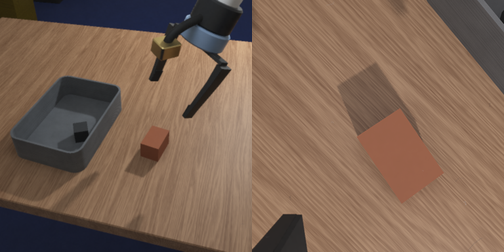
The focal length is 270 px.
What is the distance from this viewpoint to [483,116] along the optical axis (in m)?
0.239

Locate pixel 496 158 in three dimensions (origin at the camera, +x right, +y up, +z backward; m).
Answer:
(0.108, -0.030, -0.235)

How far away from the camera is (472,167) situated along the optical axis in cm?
23.4

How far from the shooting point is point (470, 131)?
0.238m

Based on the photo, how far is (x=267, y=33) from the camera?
0.243 m

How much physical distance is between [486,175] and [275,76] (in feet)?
0.671

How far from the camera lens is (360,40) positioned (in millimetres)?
244

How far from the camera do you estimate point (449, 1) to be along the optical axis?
219 mm

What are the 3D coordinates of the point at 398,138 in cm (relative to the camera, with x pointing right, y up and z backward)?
(1.5, -1.0, -19.9)

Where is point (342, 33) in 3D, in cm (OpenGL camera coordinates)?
(-3.2, 8.3, -24.5)

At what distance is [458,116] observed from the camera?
239 millimetres

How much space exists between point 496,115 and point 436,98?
60mm

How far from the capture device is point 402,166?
0.197 m

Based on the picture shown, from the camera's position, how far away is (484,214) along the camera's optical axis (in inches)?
9.05

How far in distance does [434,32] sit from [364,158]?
0.133 metres
